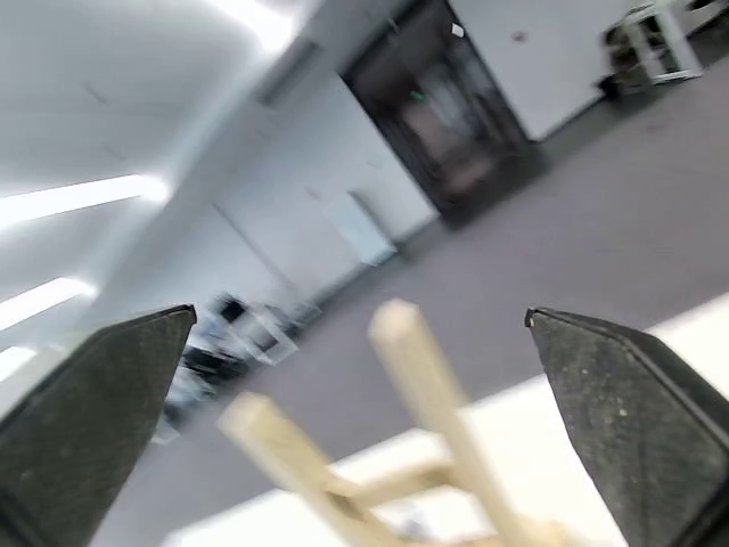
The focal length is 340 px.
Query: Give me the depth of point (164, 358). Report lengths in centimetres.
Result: Seen from the camera, point (164, 358) lies at a depth of 8.8 cm.
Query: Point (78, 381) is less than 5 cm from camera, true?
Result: no
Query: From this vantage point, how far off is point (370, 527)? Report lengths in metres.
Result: The distance between the lens and point (370, 527) is 0.273 m.
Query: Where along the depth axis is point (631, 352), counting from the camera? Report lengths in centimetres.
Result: The depth of point (631, 352) is 6.8 cm.
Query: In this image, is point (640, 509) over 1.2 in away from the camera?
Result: yes
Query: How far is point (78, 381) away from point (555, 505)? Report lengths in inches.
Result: The Euclidean distance from point (78, 381) to point (555, 505) measures 15.5 in.
